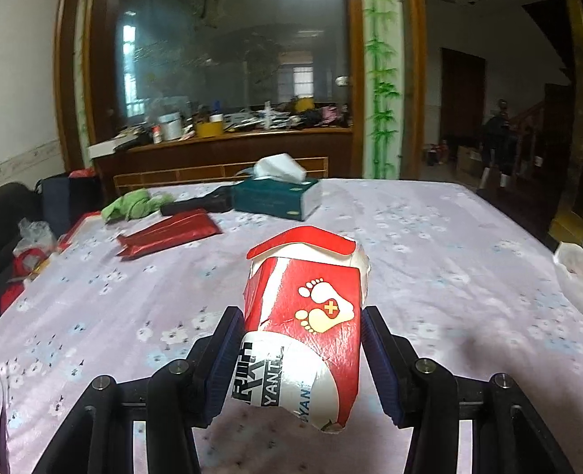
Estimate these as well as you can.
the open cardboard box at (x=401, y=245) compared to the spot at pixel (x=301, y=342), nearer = no open cardboard box visible
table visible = 1
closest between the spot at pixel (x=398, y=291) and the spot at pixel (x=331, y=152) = the spot at pixel (x=398, y=291)
